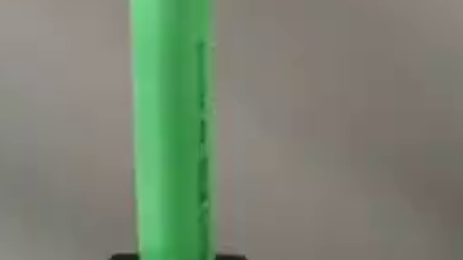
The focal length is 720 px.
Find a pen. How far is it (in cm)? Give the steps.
Position in the image: (173, 71)
Edge pixels: (130, 44), (208, 44)
Span in pixels = 208 − 130 = 78 px
Real span ≈ 1.4 cm
Distance = focal length × real span ÷ span in pixels = 720 × 1.4 ÷ 78 = 12.9 cm
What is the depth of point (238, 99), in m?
0.51
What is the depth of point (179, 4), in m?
0.13
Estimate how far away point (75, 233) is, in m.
0.52
